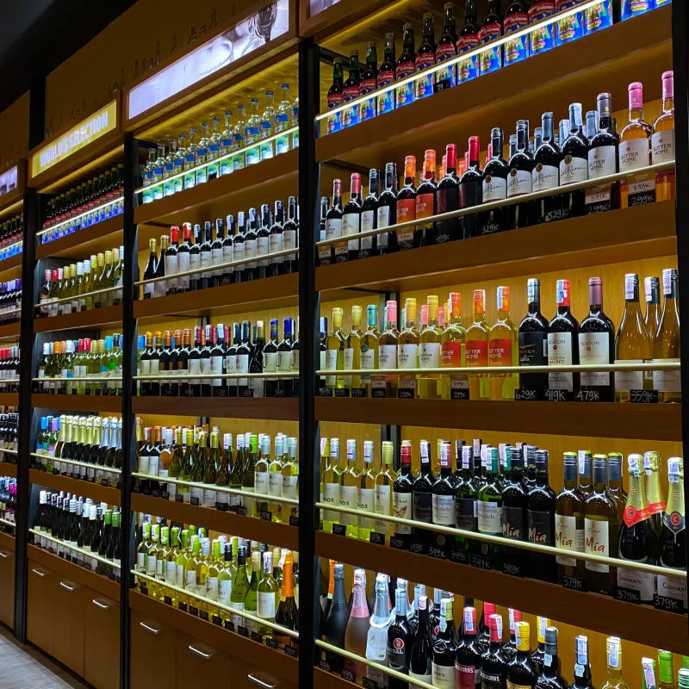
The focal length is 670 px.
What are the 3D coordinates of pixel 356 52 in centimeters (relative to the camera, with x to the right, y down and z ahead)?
(5, -111, 255)

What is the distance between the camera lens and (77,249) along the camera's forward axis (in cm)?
417

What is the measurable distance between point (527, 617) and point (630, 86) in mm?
1638

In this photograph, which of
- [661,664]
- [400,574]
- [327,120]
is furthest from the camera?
[327,120]

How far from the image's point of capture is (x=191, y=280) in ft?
10.4

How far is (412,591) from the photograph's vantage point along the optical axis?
2.53 m

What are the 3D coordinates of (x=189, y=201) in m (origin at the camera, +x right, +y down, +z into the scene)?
(-0.71, -0.66, 3.07)

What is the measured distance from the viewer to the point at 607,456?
1.78 metres

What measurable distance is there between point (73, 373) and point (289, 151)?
2186 mm

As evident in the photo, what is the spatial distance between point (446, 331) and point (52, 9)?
12.3 ft

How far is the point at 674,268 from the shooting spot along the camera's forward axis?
1.91 metres

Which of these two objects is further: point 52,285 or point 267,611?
point 52,285

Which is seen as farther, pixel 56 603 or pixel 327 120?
pixel 56 603

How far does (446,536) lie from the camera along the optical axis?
6.72 ft

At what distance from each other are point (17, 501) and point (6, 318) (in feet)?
4.38

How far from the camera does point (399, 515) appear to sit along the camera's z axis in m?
2.14

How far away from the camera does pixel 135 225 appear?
3424mm

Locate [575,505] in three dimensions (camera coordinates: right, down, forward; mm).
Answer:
(630, 440, 1827)

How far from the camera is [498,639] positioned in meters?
1.98

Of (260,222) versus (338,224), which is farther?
(260,222)

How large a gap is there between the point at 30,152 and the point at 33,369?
1.44 metres

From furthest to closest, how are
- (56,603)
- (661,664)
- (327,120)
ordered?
1. (56,603)
2. (327,120)
3. (661,664)

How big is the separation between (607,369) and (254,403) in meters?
1.47
